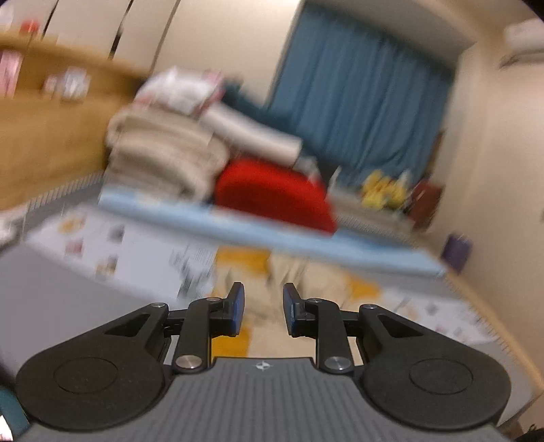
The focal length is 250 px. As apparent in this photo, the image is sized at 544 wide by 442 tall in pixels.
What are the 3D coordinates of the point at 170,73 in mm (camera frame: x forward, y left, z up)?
(1129, 512, 838)

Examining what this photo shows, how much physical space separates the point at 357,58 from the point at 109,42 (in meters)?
2.023

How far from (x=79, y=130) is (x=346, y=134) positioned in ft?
6.765

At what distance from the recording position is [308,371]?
5.7 centimetres

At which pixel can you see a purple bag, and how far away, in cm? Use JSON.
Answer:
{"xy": [457, 250], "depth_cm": 140.1}

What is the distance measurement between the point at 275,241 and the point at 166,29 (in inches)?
62.60

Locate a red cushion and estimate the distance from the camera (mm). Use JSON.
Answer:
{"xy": [275, 197], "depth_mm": 1082}

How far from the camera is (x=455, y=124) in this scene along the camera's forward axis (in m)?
1.480

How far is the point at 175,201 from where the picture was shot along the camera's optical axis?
3.326 ft

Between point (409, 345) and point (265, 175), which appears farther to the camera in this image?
point (265, 175)

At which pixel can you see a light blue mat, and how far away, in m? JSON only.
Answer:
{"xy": [258, 235], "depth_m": 1.025}

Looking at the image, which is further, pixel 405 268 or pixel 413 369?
pixel 405 268

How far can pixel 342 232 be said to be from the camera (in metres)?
1.399

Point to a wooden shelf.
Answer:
[44,136]

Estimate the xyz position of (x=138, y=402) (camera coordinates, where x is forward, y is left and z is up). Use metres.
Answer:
(0.041, 0.028, -0.039)

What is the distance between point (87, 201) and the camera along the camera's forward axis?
833 mm

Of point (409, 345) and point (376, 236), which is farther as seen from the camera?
point (376, 236)

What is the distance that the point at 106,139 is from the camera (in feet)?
3.393

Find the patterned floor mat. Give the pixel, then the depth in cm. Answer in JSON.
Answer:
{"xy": [112, 245], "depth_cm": 66.6}

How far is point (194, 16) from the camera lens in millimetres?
1211

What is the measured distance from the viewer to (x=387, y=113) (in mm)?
2021

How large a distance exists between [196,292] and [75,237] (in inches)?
16.93
